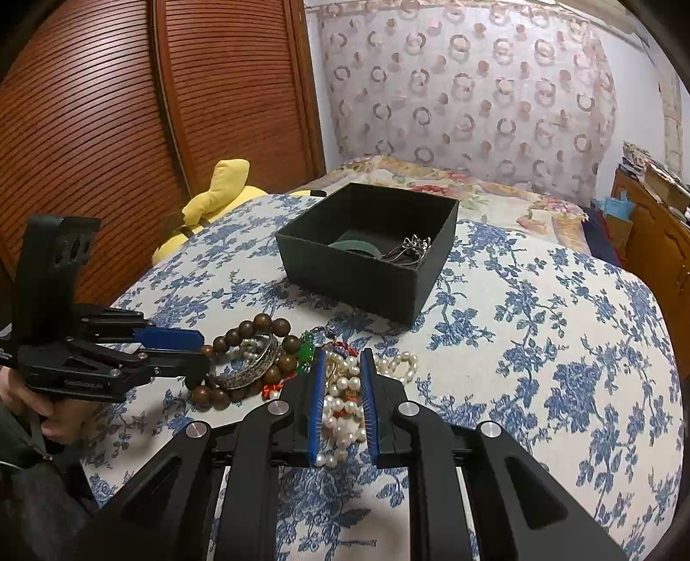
Of the spot at pixel (372,490) and the spot at pixel (447,397), nearest the camera position is the spot at pixel (372,490).
The camera sees the spot at pixel (446,405) at a depth of 5.9 in.
Comparing the spot at pixel (520,422) and the spot at pixel (529,296), the smaller distance from the camera belongs to the spot at pixel (520,422).
